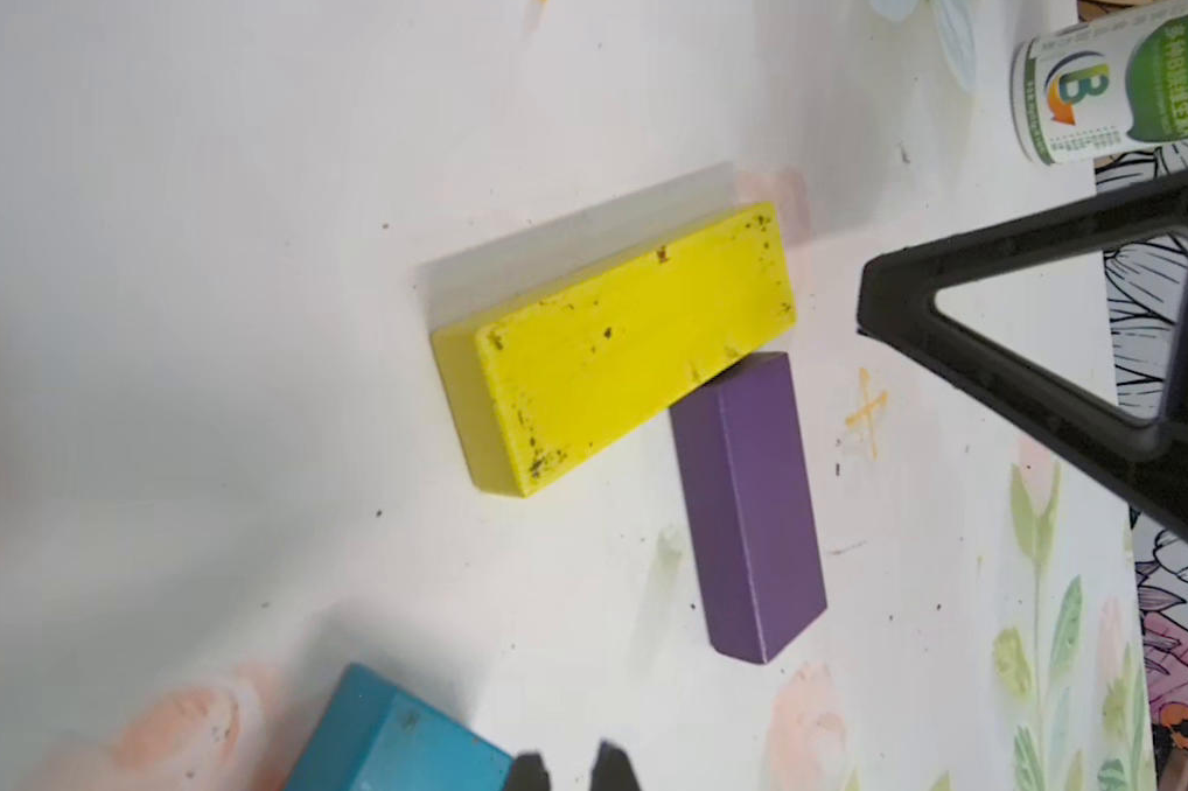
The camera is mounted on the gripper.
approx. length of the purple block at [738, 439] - 6.2 cm
